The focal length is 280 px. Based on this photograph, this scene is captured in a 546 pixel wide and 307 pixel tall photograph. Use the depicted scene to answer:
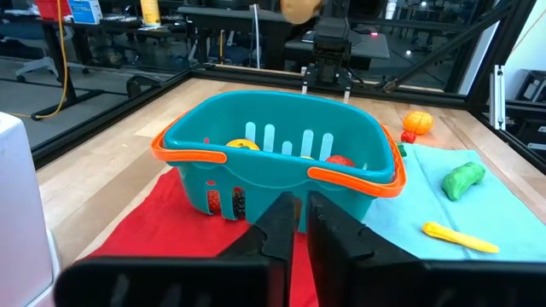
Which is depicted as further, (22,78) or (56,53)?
(22,78)

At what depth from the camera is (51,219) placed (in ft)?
0.931

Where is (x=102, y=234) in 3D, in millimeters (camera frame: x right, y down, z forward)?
(-172, 78, 273)

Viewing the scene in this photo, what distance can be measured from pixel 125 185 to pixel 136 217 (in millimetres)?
70

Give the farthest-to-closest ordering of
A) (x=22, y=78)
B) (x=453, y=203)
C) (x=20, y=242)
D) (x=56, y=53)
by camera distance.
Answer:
(x=22, y=78) → (x=56, y=53) → (x=453, y=203) → (x=20, y=242)

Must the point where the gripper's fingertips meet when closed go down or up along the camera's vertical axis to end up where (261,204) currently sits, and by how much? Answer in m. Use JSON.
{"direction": "down", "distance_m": 0.026}

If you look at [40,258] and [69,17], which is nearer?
[40,258]

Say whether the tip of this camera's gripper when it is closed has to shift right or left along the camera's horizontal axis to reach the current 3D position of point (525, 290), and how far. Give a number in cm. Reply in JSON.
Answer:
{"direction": "right", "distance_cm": 2.2}

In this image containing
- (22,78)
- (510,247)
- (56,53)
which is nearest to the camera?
(510,247)

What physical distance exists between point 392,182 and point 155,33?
6.845ft

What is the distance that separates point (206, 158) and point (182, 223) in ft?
0.314

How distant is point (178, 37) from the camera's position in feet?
6.311

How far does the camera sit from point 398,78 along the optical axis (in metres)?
0.689

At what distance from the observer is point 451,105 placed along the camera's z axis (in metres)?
0.692

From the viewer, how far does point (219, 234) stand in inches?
11.00

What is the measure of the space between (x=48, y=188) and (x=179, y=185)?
0.502 ft

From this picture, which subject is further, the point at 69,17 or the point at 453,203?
the point at 69,17

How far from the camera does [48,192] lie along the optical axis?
319 mm

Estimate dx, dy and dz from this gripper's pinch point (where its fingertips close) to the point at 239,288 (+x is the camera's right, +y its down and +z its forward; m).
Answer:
(-0.015, -0.002, -0.074)

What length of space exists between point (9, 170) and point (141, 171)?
218 mm

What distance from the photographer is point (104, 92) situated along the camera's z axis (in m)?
3.075

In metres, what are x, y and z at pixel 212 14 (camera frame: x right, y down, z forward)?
(-0.239, -0.539, 1.044)

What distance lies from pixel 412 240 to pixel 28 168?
332 millimetres

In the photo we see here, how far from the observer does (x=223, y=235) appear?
0.278 m

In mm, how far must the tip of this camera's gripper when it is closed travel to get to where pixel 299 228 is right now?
180

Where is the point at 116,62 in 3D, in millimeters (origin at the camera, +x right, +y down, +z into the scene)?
(-2091, -1235, 3598)

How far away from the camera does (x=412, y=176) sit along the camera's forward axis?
40.1cm
